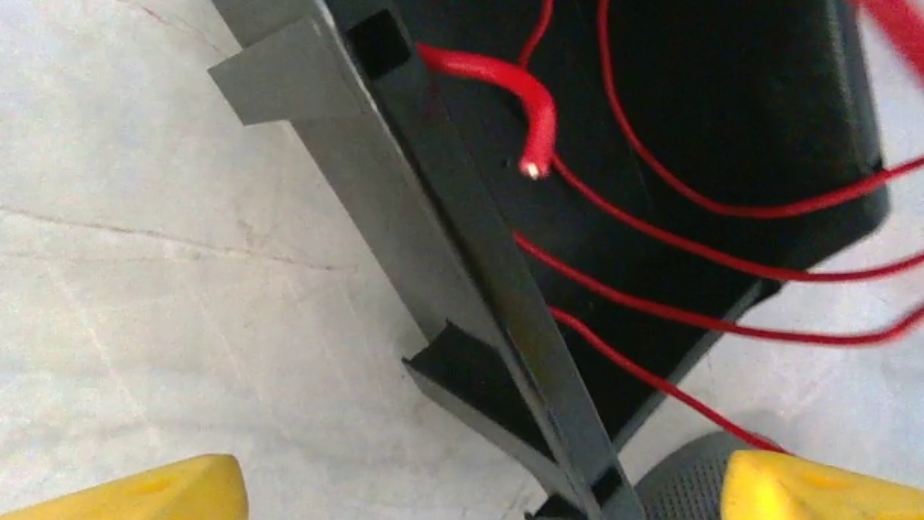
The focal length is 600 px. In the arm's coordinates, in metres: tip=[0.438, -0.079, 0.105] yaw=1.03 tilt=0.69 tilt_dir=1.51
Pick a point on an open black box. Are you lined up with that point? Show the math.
Open black box: at (730, 28)
Where the gripper would land if lowered straight down: (298, 353)
Offset right in the picture: about 0.092 m
Offset up in the picture: about 0.082 m
Picture right, in the arm's axes = (cos(yaw), sin(yaw)) = (cos(1.03), sin(1.03)) = (0.515, 0.857)
Picture up, in the arm's axes = (-sin(yaw), cos(yaw)) = (-0.857, 0.515)
Move = offset right * picture right + offset up * picture up = 0.092 * (0.515, 0.857) + 0.082 * (-0.857, 0.515) = (-0.023, 0.121) m
Target = tip + move = (0.438, -0.079) + (-0.023, 0.121) = (0.415, 0.042) m
Length of the move = sqrt((-0.023)^2 + 0.121^2) = 0.123 m
Lined up (within 0.02 m)? 0.123 >= 0.02, so no
